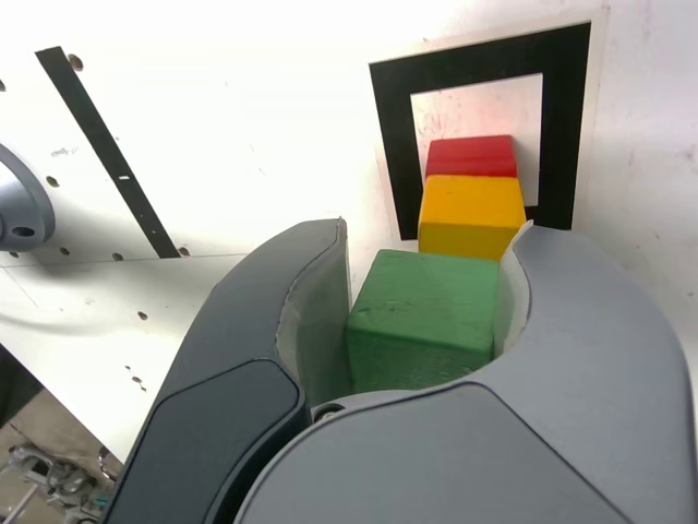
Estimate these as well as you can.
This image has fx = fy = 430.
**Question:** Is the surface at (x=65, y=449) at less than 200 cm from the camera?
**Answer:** no

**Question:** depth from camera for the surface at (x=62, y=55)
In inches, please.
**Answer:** It's about 9.5 in away.

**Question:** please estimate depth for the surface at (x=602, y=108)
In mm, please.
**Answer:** The camera is 198 mm from the surface at (x=602, y=108).

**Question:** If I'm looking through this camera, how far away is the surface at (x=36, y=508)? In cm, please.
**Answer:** I'd say 311.0 cm.

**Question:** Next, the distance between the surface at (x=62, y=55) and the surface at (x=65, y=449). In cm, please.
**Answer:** About 326.0 cm.

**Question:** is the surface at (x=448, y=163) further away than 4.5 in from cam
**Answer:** yes

